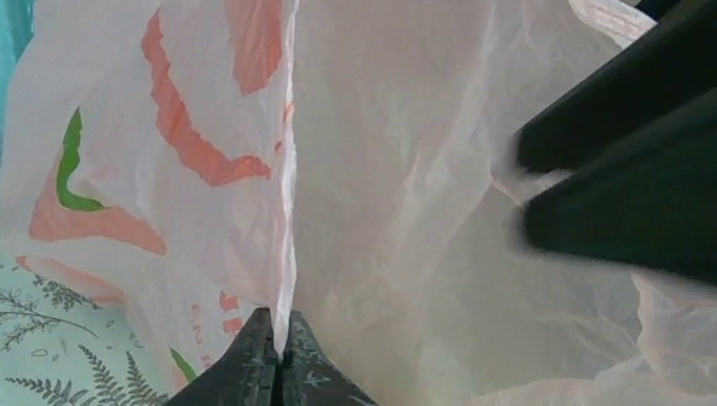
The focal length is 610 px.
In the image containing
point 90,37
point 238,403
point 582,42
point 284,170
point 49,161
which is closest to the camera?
point 238,403

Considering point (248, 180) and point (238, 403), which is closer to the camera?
point (238, 403)

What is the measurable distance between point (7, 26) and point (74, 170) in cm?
27.9

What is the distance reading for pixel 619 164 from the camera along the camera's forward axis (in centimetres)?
13.5

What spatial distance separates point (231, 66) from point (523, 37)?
0.125 metres

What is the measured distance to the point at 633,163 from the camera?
13.3 cm

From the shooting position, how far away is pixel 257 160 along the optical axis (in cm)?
14.3

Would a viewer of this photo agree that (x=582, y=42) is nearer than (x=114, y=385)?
Yes

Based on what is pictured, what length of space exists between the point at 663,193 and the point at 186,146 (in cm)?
11.3

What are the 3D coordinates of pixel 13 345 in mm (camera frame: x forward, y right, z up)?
(323, -196, -81)

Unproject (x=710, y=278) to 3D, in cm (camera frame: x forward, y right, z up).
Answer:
(13.8, 7.4, -1.6)

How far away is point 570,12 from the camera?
0.735ft

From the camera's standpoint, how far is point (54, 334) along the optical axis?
1.102 ft

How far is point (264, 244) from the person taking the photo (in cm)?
14.3

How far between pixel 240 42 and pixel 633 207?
9.5cm

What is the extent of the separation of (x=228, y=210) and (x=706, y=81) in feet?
0.397

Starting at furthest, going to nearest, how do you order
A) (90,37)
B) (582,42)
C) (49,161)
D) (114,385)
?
(114,385), (582,42), (49,161), (90,37)

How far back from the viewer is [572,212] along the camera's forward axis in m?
0.142

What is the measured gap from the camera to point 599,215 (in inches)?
5.57

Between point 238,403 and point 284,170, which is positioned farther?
point 284,170

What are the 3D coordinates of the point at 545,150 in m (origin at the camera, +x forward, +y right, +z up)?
(0.177, 0.051, 0.014)

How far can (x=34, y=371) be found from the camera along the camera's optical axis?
32.2 centimetres
